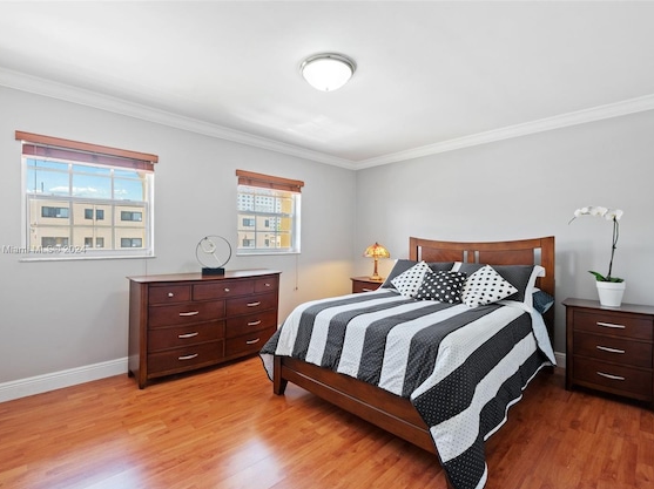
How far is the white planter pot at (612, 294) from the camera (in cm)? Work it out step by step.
Opposite edges: (595, 284), (625, 284)
Physical size ≈ 23.7 cm
Size in the image = 625 − 595 = 30 px
Focal length ≈ 340 px
Distance = focal length × physical size / size in the image = 340 × 23.7 / 30 = 268.6 cm
